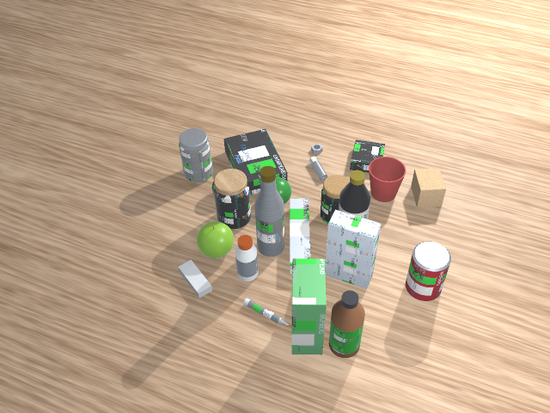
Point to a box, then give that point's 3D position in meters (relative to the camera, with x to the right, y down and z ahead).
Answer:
(308, 305), at (0.057, 0.170, 1.041)

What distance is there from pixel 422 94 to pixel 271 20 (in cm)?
58.7

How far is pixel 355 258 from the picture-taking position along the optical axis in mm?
1208

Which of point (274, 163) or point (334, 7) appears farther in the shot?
point (334, 7)

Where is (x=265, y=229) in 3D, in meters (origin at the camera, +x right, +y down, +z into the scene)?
(-0.019, 0.047, 1.259)

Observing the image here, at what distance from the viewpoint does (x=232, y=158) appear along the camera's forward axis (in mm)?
1473

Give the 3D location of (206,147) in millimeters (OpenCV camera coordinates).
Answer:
(-160, -138, 1420)

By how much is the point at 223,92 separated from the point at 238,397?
3.006 feet

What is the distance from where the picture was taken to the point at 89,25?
1.983m

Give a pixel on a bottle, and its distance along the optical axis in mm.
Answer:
(269, 215), 1226 mm

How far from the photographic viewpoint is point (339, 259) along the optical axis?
1230 millimetres

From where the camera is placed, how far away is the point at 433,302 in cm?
123.9

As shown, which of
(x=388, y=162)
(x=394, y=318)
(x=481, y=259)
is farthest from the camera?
(x=388, y=162)

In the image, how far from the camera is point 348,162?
1.523 m

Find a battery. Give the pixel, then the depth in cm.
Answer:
(318, 169), 148.0 cm

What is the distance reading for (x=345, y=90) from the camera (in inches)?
67.73

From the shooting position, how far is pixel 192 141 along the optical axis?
1406mm

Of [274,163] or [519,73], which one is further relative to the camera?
[519,73]

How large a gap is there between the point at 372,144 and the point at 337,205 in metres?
0.271

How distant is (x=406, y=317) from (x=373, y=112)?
0.647 metres
